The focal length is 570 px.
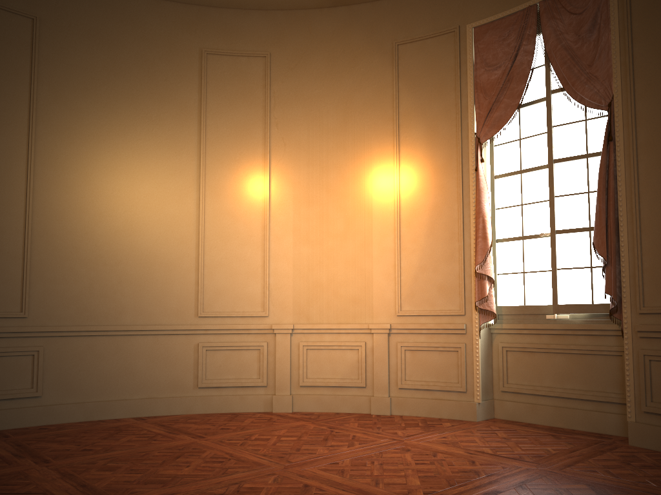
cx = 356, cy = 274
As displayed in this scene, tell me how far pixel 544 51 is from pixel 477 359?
2.82 m

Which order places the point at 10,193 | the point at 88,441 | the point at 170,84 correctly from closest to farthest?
1. the point at 88,441
2. the point at 10,193
3. the point at 170,84

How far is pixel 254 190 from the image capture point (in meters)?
6.00

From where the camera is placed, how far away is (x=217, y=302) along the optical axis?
19.2 feet

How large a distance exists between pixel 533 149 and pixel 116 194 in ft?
13.2

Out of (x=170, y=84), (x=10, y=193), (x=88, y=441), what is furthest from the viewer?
(x=170, y=84)

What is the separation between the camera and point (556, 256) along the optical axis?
4901mm

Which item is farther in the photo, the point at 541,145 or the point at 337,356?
the point at 337,356

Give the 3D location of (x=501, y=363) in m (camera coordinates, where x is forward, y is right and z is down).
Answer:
(5.35, 1.35, 0.84)

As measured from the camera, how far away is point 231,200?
19.6 feet

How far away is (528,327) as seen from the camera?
515cm

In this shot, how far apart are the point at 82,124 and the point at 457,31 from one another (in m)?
3.74

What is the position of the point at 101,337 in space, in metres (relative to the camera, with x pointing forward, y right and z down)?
(5.47, -2.45, 0.61)

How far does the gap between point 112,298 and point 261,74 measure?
9.11ft

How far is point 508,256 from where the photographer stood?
5390 millimetres

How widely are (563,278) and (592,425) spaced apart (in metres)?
1.24

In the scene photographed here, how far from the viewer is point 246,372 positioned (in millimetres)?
5849

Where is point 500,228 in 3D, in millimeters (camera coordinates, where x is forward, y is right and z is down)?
(5466, 1372, -434)

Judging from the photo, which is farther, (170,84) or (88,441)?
(170,84)

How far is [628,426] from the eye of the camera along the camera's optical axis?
13.9 feet

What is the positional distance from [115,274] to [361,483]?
11.5ft

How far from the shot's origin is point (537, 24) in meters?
5.08
